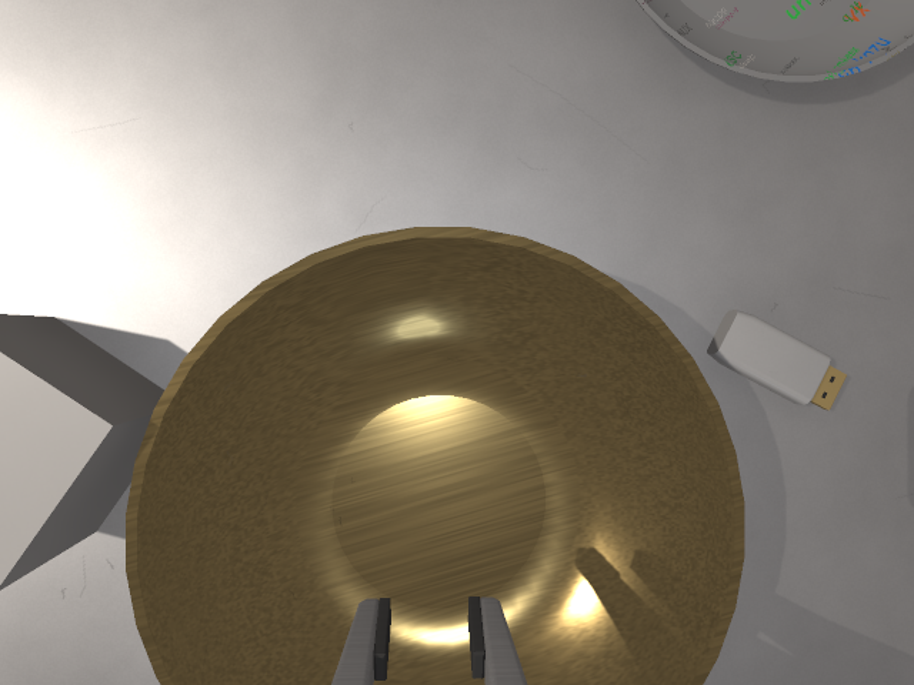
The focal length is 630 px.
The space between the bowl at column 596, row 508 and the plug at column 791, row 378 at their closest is 3.4 cm.
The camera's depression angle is 86 deg.
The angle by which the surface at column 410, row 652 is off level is 29 deg.
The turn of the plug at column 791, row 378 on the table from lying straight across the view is 27 deg.
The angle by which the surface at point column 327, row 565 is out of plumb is 87 deg.
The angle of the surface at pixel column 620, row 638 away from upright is 45 deg.
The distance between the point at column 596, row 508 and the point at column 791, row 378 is 8.1 cm.
